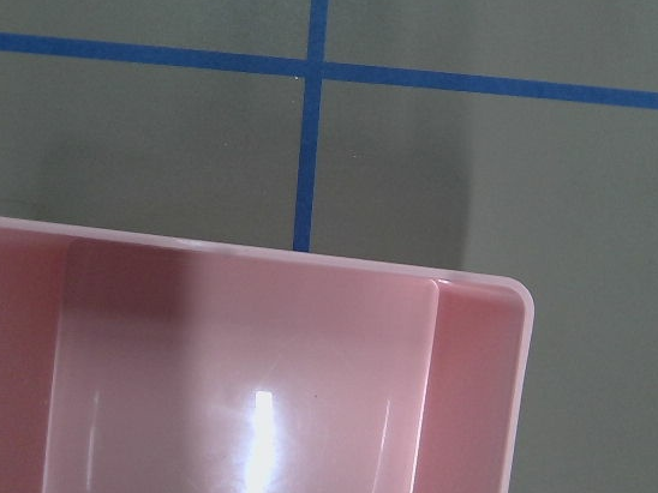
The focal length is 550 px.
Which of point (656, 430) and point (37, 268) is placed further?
point (656, 430)

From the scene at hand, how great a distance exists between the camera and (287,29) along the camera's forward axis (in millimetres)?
324

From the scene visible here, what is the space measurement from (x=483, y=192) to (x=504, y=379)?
5.06 inches

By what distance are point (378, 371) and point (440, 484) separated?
0.070 metres

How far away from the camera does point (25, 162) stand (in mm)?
315

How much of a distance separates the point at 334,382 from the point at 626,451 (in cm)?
19.4

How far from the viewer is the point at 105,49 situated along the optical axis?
31.6 centimetres

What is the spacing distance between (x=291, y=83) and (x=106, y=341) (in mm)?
186

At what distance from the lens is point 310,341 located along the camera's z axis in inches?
13.05

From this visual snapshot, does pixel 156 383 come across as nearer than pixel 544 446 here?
Yes

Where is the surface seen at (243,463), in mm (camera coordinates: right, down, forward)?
(-52, 131, 331)

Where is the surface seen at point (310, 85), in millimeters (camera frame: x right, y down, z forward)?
(-11, -94, 327)

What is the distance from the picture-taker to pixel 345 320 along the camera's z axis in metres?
0.333

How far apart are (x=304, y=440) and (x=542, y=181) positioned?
214 millimetres

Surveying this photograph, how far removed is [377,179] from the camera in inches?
13.10

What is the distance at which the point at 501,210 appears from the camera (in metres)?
0.340

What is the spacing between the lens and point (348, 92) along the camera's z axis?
1.078 ft

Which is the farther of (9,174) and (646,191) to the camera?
(646,191)

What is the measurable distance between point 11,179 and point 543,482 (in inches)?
14.63

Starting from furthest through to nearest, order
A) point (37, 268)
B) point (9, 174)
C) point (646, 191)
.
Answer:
point (646, 191) > point (9, 174) > point (37, 268)

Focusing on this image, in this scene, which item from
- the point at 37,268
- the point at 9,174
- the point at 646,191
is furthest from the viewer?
the point at 646,191

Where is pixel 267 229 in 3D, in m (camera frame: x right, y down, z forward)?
(-0.037, -0.010, 0.329)

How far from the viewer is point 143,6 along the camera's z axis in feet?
1.038
